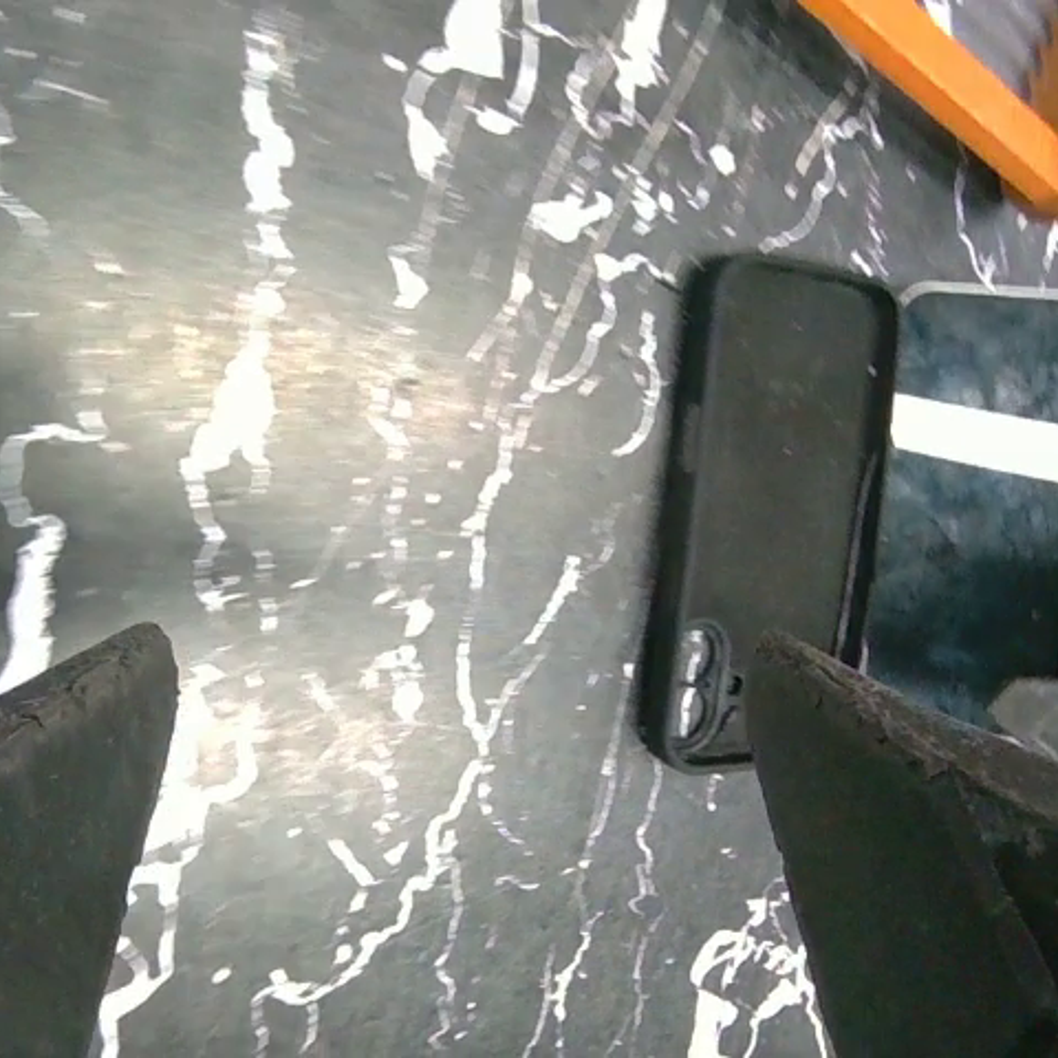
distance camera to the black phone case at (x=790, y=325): 28.0 cm
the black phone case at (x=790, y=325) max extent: 15.4 cm
